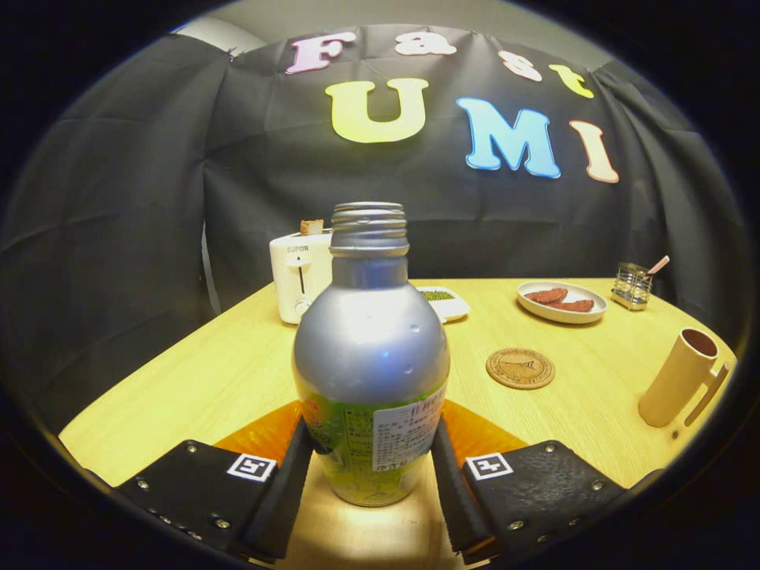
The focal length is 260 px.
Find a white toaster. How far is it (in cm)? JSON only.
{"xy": [300, 252], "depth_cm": 36.2}
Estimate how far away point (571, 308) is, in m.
0.395
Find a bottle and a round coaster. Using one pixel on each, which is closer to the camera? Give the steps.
Bottle: at (370, 355), depth ≈ 7.8 cm
Round coaster: at (518, 366), depth ≈ 27.6 cm
Comparison: 7.8 < 27.6
Closer: bottle
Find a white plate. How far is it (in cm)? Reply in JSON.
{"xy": [578, 294], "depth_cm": 45.9}
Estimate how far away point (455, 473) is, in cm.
6.7
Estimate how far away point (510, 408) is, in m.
0.219
